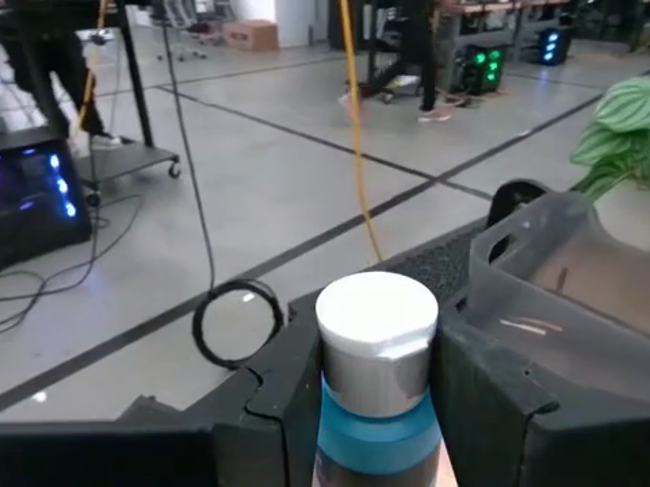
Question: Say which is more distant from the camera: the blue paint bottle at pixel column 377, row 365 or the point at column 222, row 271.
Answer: The point at column 222, row 271.

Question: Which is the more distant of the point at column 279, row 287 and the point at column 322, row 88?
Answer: The point at column 322, row 88.

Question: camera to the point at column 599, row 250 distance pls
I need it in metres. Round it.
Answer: 0.3 m.

